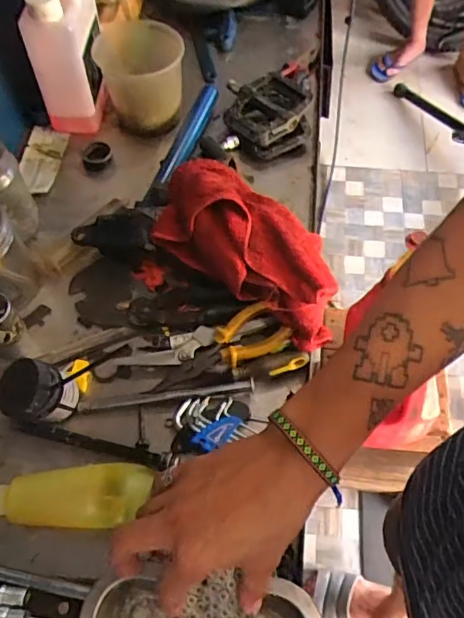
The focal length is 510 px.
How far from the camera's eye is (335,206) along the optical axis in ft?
5.870

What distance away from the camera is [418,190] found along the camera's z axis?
6.147ft

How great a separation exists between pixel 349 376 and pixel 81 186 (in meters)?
0.499

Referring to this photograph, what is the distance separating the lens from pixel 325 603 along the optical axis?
1.155 m

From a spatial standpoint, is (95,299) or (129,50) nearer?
(95,299)

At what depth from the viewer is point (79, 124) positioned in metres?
0.705

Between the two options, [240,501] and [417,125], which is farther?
[417,125]

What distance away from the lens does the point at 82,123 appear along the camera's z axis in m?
0.704

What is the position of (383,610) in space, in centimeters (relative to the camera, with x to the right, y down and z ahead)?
(34.0, 67.8, 111.2)

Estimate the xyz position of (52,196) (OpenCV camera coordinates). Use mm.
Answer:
(-230, -144, 668)

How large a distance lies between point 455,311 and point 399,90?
6.788ft

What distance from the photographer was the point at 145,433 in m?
0.514

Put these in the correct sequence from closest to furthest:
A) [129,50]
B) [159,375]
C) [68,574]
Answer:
1. [68,574]
2. [159,375]
3. [129,50]

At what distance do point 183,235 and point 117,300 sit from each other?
117mm

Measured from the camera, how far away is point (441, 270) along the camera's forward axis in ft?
1.045

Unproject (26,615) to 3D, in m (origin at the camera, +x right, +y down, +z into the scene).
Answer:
(-0.173, 0.259, 0.428)

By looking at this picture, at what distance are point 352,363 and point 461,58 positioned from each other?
2.240m

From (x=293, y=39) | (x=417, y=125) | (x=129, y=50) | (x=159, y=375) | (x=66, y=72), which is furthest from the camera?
(x=417, y=125)

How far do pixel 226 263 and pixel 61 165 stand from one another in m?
0.319

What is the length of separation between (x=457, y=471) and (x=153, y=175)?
1.686ft

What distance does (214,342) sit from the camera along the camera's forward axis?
527mm

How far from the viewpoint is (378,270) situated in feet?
5.510

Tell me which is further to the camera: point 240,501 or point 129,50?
point 129,50
